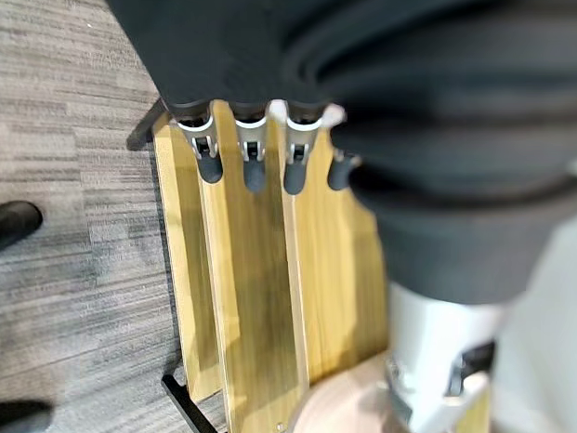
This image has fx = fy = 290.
<question>Which is closer to where the photo was taken from, the spot at (347,290) or the spot at (77,173)?
[A] the spot at (77,173)
[B] the spot at (347,290)</question>
<answer>[B]</answer>
<question>Distance, the spot at (116,149) to the spot at (323,153)?
[A] 0.466 m
[B] 0.705 m
[C] 1.066 m
[D] 0.308 m</question>
<answer>[A]</answer>
<question>Please verify whether the lens is less than 0.1 m from the spot at (323,153).
[A] Yes
[B] No</question>
<answer>[B]</answer>
<question>Can you estimate how far the spot at (125,76) is from the spot at (289,202)?
[A] 0.055 m
[B] 0.243 m
[C] 0.115 m
[D] 0.510 m</question>
<answer>[D]</answer>
